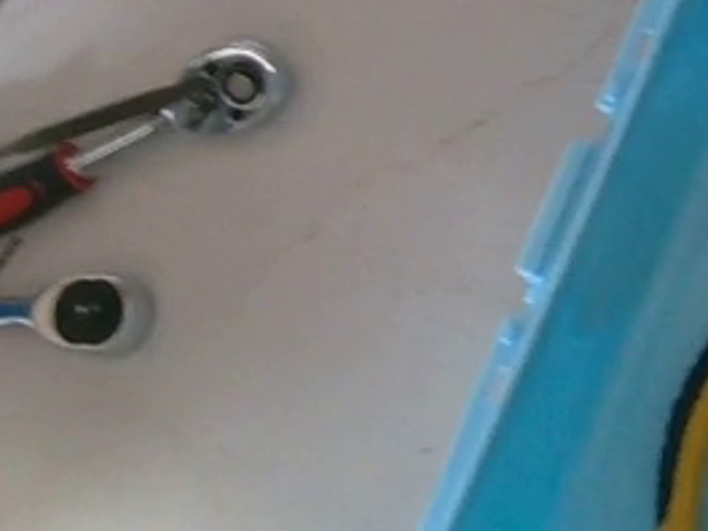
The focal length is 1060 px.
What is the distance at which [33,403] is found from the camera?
36.5cm

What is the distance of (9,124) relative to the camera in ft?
1.315

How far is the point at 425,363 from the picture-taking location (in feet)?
1.017

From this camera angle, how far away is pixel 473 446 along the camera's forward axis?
0.224 m

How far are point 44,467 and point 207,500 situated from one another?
67mm

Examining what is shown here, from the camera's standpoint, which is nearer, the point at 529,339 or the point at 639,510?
the point at 529,339

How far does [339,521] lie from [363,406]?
1.36 inches

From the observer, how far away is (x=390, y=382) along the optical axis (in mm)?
313

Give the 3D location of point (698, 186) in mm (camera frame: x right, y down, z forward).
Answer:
(92, -21, 283)

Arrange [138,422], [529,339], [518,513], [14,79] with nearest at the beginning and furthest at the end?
[529,339] → [518,513] → [138,422] → [14,79]

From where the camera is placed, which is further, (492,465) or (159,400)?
(159,400)

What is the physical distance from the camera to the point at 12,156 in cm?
39.4

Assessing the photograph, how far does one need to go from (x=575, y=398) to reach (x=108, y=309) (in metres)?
0.158

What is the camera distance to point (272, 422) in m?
0.326

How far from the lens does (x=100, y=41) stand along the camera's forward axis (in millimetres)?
391

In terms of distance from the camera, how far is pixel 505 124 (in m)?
0.317

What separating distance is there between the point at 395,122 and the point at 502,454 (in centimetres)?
13.4

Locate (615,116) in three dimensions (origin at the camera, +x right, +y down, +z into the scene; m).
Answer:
(0.057, -0.032, 0.229)

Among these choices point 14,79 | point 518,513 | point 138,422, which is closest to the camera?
point 518,513

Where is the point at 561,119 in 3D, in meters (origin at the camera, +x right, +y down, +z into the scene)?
(0.061, -0.043, 0.310)

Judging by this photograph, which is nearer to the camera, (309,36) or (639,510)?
(639,510)

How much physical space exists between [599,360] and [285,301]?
107mm

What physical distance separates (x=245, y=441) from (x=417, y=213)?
0.089 meters
